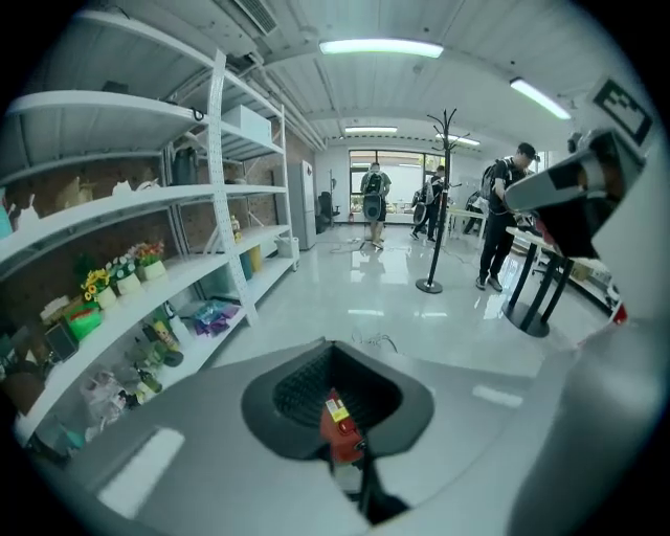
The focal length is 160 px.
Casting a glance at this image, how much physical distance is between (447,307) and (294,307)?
1294 millimetres

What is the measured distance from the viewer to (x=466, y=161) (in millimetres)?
3472

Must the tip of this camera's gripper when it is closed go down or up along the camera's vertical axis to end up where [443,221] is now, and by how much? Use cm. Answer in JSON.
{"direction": "up", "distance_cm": 47.2}

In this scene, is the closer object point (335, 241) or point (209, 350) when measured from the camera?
point (209, 350)

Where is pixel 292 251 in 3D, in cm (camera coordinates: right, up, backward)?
(-49.3, 20.7, -178.5)

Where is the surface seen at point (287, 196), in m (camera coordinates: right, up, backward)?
(-0.500, 0.768, -1.529)

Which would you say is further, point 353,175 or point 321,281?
point 353,175

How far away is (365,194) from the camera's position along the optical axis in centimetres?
235.2

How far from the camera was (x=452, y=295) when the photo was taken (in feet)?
4.25

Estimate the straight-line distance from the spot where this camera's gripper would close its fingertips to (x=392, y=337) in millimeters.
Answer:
991

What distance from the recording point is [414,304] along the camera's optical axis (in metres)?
1.24

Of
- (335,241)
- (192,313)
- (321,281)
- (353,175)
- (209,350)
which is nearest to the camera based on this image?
(209,350)

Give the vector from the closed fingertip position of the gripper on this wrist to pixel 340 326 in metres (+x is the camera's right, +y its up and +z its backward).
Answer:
(0.030, -0.343, -0.962)

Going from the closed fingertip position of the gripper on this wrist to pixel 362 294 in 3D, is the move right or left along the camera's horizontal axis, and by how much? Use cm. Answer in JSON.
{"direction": "right", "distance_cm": 24.2}

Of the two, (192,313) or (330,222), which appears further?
(330,222)

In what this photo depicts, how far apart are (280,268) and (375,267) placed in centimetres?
113.4

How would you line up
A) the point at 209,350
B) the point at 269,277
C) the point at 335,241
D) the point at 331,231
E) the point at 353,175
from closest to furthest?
the point at 209,350, the point at 269,277, the point at 335,241, the point at 331,231, the point at 353,175

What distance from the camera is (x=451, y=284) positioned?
4.852 feet

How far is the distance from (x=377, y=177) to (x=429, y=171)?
3365 mm

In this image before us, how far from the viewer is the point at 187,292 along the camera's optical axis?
1.00 m

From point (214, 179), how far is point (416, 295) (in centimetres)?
170.9

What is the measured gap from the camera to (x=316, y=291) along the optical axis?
1.48 metres

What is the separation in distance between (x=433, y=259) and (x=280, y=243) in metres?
1.65

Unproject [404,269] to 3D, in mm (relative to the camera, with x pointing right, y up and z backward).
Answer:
(859, 1, -1867)

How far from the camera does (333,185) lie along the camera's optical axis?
3.98 metres

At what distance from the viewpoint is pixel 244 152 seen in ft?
3.79

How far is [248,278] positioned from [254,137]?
1.17 meters
